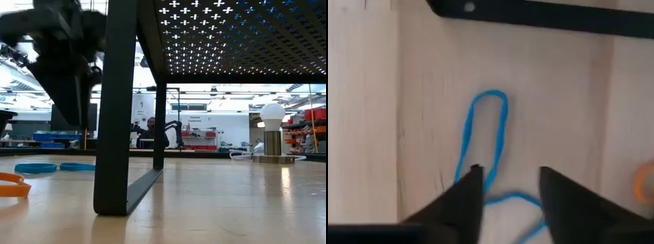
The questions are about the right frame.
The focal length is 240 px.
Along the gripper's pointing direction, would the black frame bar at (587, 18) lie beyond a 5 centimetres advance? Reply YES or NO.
YES
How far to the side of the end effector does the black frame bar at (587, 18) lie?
5.1 centimetres right
